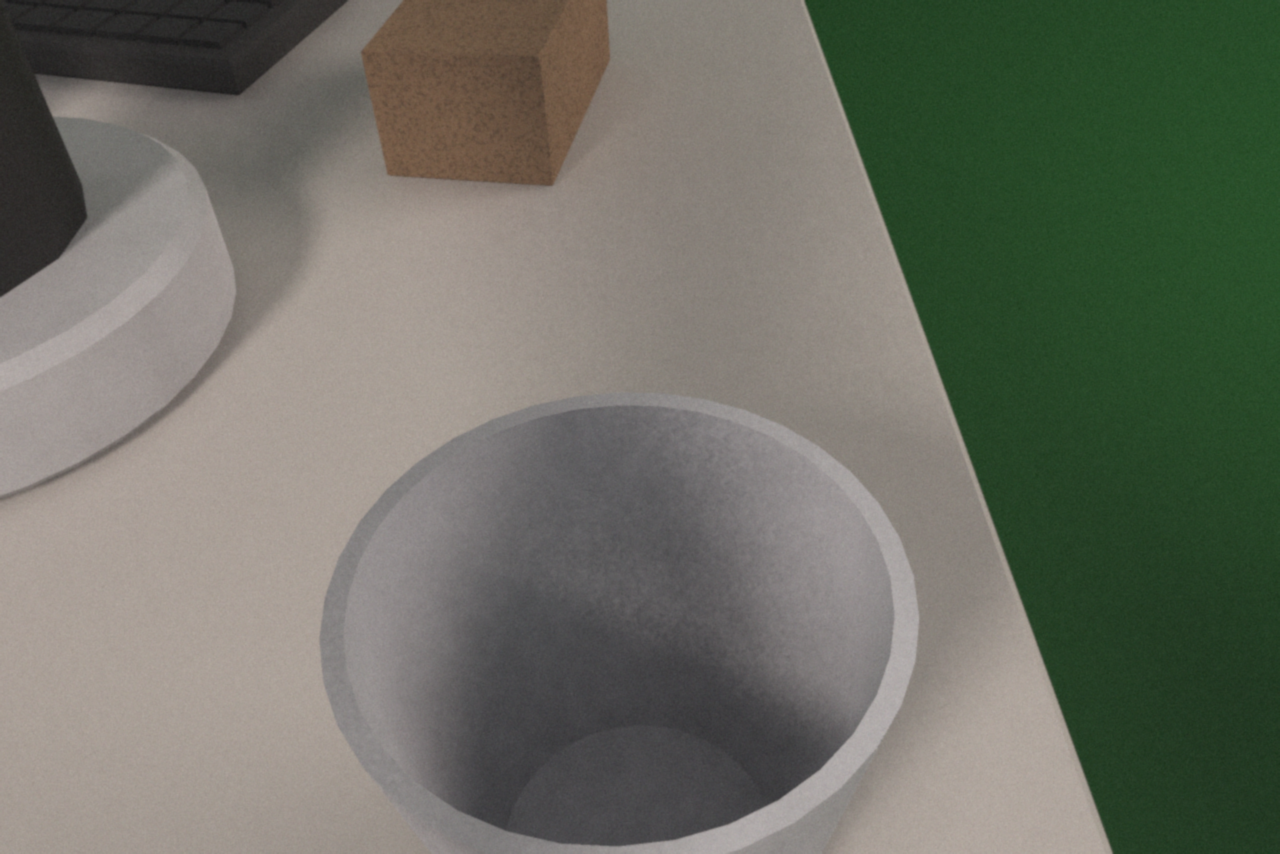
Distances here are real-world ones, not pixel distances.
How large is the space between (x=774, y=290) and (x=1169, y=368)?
1.064 metres

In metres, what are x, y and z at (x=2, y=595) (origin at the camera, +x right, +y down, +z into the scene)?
(-0.140, 0.037, 0.245)

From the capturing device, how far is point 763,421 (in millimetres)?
167

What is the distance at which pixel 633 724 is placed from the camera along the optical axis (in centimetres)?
21.0

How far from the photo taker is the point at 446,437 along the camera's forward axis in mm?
277

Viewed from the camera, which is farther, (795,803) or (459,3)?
(459,3)

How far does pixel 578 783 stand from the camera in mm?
202

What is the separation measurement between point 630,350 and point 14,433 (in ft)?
0.489

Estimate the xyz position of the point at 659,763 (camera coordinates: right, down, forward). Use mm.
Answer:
(4, 62, 204)

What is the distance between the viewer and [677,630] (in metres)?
0.195

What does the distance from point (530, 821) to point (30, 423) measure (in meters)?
0.152

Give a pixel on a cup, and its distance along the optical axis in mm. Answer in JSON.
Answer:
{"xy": [621, 634], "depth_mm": 197}

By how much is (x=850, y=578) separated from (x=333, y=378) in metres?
0.180

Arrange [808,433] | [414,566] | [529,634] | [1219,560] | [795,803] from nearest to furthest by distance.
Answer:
[795,803] < [414,566] < [529,634] < [808,433] < [1219,560]

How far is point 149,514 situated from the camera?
10.29 inches

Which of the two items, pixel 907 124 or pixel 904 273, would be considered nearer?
pixel 904 273

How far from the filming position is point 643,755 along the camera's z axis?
20.6 centimetres

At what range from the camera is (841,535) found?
158mm
